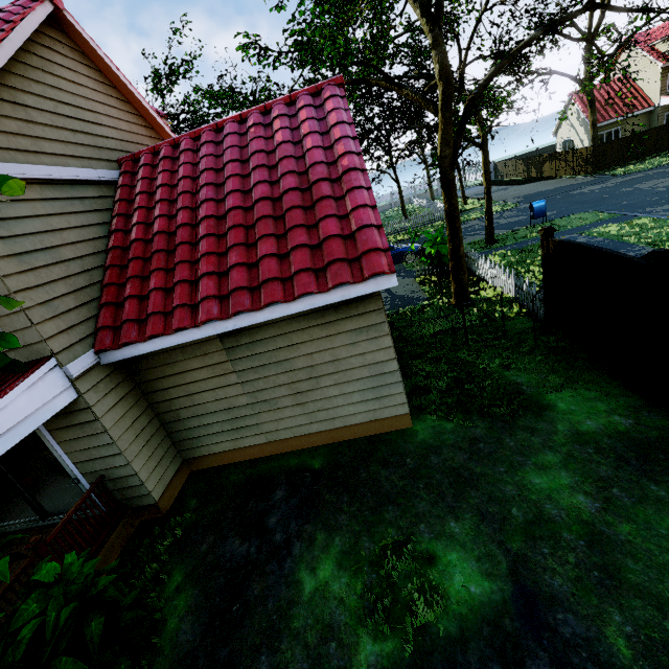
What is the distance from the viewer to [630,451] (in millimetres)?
4785

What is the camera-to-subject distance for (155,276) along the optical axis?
5.95 metres

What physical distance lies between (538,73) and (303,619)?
36.9m

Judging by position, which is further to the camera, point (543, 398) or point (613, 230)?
point (613, 230)

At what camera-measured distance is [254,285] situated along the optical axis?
5.45 meters

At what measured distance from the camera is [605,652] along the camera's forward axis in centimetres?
310

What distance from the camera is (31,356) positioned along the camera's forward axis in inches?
202

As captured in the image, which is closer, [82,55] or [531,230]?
[82,55]

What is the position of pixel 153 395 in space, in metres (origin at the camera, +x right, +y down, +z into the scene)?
(-3.62, 1.22, 6.68)

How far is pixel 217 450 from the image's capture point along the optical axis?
7.16m

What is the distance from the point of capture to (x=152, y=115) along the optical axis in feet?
29.8

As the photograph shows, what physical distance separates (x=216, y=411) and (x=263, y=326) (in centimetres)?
218

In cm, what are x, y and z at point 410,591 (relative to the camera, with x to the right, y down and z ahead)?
(93, 314, 409)

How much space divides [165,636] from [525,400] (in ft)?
22.2

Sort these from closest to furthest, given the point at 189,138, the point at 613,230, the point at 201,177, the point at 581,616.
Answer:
the point at 581,616
the point at 201,177
the point at 189,138
the point at 613,230

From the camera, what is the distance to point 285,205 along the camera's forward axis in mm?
5840

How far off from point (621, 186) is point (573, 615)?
26.7 m

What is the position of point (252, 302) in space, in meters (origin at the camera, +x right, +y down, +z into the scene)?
(-1.31, -0.51, 5.34)

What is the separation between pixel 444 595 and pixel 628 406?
4372 millimetres

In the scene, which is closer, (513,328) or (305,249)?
(305,249)

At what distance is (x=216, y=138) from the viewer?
23.5ft

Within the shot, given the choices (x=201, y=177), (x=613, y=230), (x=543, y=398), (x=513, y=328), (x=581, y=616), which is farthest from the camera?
(x=613, y=230)

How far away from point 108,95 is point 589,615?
12424 millimetres
